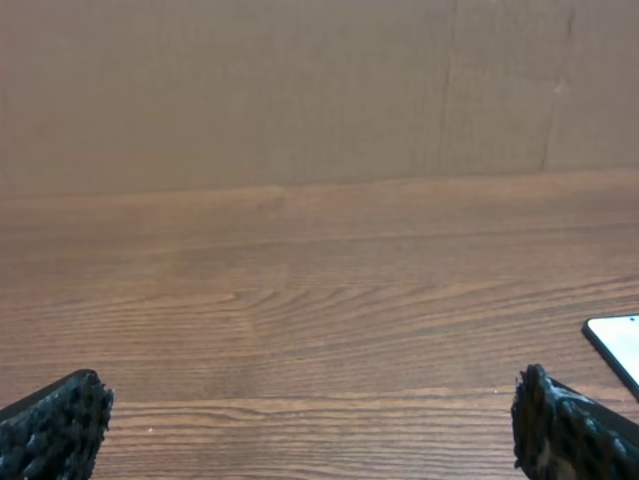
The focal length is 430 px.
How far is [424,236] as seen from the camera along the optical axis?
475mm

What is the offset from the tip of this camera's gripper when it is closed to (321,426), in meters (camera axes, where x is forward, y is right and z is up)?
(0.183, 0.003, -0.086)

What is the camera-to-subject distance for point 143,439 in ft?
0.906

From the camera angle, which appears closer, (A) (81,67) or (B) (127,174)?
(A) (81,67)

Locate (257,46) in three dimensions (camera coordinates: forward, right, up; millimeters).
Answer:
(540, -78, 243)

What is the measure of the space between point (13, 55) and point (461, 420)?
655mm

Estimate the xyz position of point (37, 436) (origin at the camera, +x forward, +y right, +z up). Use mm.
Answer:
(74, -49, -34)

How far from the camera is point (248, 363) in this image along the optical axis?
12.92 inches

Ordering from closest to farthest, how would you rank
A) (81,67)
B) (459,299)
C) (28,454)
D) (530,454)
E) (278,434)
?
1. (28,454)
2. (530,454)
3. (278,434)
4. (459,299)
5. (81,67)

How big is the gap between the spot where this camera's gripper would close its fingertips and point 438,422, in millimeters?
214

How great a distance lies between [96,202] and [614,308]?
0.628 metres

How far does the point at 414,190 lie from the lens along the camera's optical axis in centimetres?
57.9

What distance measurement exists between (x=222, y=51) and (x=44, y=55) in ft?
0.755

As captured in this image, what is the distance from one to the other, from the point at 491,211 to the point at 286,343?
1.024ft

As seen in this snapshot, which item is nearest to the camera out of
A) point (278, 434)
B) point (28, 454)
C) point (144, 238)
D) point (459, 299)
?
point (28, 454)

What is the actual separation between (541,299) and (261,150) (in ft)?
1.312

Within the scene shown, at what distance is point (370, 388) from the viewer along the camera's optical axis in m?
0.302

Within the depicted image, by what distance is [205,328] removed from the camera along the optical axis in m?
0.366

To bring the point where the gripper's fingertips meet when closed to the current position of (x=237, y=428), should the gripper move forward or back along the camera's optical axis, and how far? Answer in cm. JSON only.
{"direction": "forward", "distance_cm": 18.5}

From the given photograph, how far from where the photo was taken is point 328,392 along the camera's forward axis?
0.986 feet

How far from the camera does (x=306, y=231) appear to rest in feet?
1.645

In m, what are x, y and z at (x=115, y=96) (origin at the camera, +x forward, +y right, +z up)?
(0.572, -0.272, 0.191)

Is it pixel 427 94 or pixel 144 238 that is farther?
pixel 427 94

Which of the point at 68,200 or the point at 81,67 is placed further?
the point at 68,200

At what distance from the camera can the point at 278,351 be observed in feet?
1.108

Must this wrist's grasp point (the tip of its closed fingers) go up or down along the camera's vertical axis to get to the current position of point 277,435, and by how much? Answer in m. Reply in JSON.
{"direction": "down", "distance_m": 0.090}

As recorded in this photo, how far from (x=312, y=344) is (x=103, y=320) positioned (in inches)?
7.58
